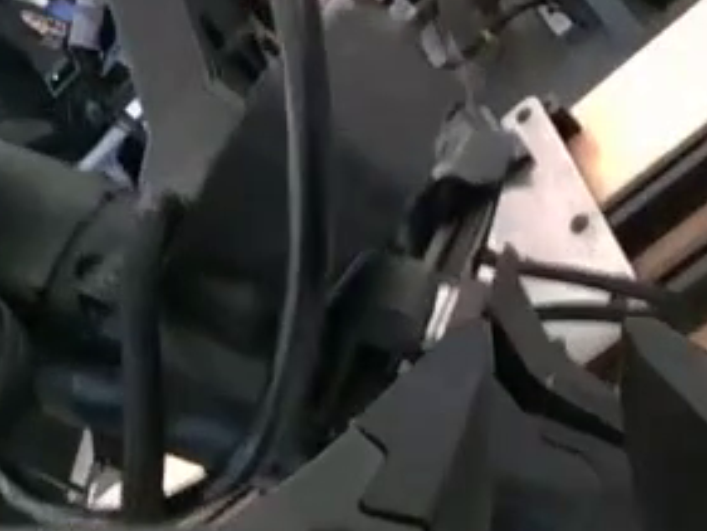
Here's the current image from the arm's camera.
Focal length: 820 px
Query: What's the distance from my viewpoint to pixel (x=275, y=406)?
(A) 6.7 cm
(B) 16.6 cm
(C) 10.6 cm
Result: (B)
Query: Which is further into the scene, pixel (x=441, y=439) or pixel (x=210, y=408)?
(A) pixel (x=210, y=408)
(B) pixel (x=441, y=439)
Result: (A)
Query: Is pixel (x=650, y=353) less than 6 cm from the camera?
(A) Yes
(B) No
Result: (B)
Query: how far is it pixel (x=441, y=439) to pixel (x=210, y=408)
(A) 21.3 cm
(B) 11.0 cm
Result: (B)
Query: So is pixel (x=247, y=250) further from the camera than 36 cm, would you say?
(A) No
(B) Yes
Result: (A)
